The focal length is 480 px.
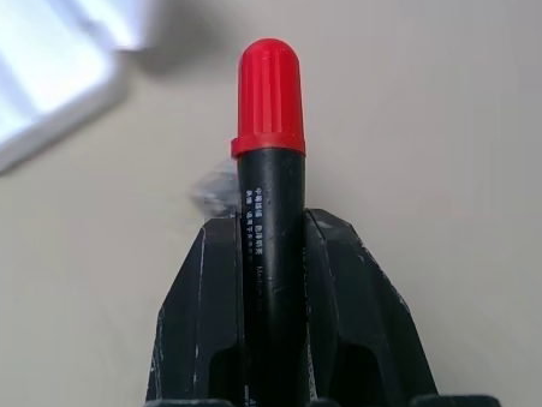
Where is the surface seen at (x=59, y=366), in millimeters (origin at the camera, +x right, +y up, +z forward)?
(-86, -67, 187)

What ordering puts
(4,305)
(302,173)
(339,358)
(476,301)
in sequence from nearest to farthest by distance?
(339,358)
(302,173)
(4,305)
(476,301)

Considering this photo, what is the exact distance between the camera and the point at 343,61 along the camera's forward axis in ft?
0.848

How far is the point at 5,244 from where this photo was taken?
0.197 meters

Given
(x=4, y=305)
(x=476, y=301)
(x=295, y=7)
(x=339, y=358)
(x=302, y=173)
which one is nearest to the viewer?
(x=339, y=358)

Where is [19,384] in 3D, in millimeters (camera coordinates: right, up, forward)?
(-101, -73, 182)

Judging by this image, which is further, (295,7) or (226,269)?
(295,7)

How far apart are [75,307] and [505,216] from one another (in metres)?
0.213

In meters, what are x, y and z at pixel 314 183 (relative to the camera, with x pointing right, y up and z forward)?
(0.021, 0.010, 0.236)

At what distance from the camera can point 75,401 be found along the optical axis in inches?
7.28

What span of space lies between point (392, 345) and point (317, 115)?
17.9 centimetres

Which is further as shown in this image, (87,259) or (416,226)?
(416,226)

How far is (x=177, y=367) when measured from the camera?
0.259 feet

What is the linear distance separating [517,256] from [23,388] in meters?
0.235

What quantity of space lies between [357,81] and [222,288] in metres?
0.192

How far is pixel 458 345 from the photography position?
22.6 cm

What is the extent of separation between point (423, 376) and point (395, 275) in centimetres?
15.7

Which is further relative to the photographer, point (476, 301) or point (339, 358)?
point (476, 301)

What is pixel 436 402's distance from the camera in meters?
0.063

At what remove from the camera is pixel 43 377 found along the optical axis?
185 mm

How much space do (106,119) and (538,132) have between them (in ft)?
0.758

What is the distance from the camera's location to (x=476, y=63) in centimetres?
27.5

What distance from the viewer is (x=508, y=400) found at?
22.4 centimetres
